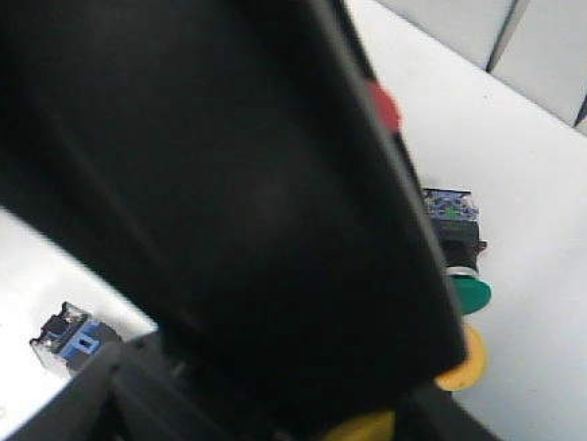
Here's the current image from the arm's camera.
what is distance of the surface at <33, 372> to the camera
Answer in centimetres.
36.5 centimetres
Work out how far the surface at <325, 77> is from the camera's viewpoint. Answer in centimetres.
6.2 centimetres
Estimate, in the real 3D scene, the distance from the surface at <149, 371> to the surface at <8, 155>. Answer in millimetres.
47 millimetres
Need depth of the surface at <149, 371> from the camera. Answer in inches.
3.8 inches
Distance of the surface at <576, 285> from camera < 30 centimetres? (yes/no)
No
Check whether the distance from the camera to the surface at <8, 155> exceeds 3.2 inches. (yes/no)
No
